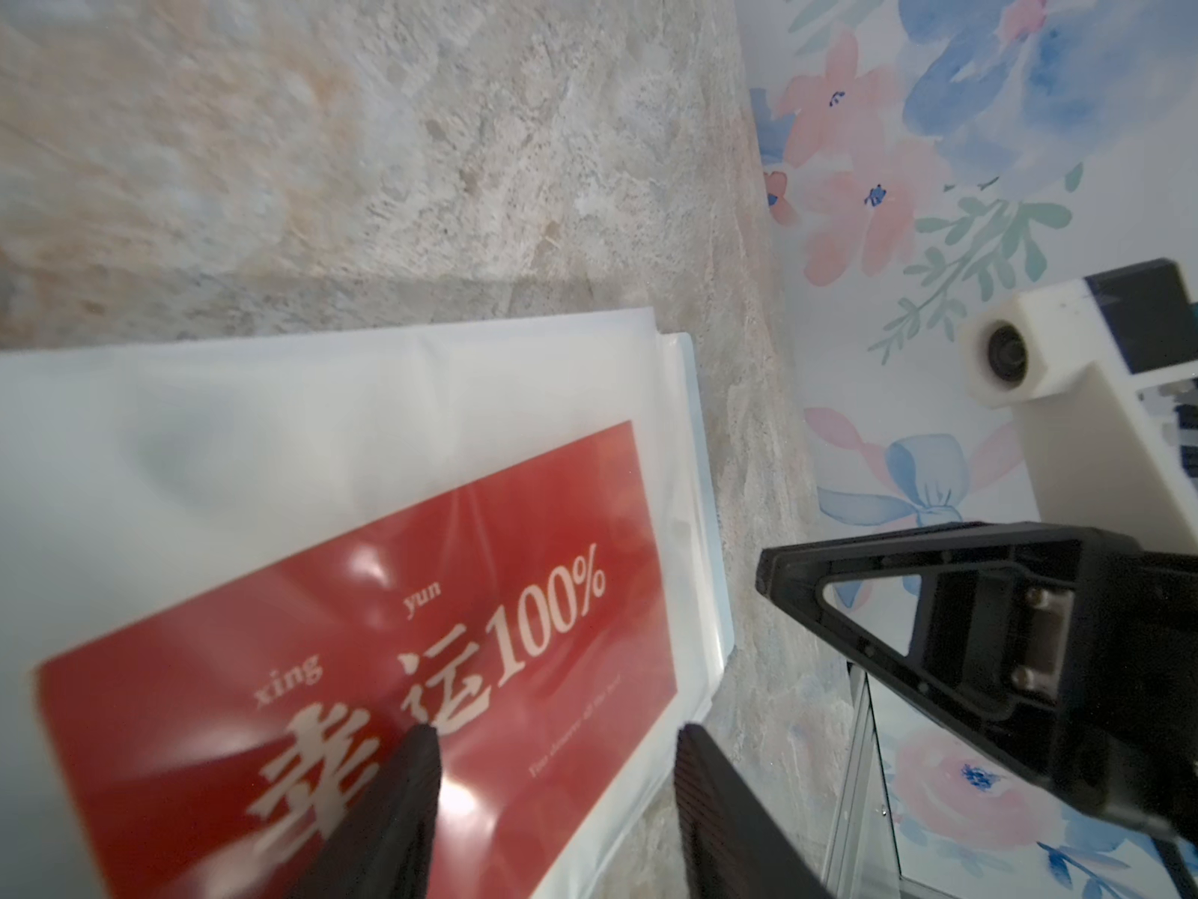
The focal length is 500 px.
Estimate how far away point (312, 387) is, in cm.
8.2
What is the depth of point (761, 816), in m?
0.070
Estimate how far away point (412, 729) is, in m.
0.091
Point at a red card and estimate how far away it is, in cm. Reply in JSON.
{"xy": [476, 616], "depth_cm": 11.0}
